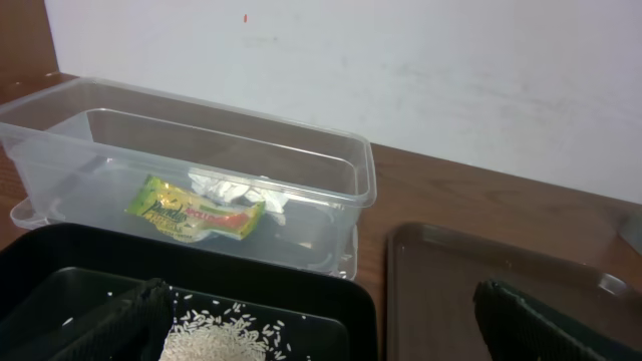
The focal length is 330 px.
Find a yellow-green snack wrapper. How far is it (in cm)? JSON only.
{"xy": [186, 216], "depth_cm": 28.3}
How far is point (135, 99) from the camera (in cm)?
35.1
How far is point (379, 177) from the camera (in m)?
0.508
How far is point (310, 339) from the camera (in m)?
0.253
